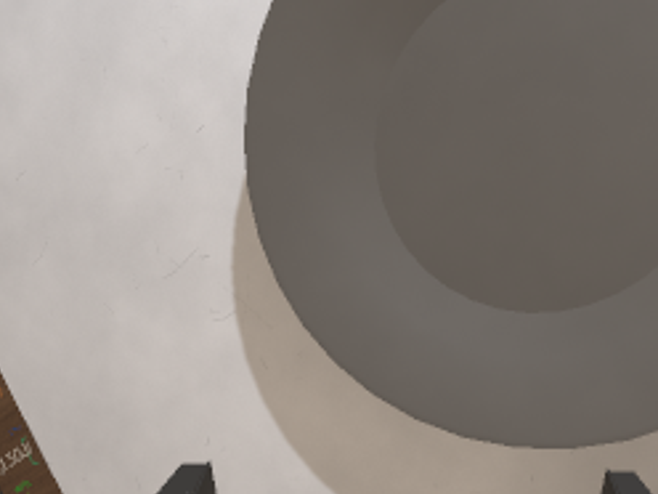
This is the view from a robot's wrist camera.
how far away is the plate seen at [579, 123] from the camera in this shot
Report lengths in m.
Answer:
0.231
Can you tell if point [287, 378] is more than 0.36 metres away from the camera? Answer yes or no.
Answer:
no
Need depth of point [141, 471] from the camera. Report lengths in m.
Answer:
0.315
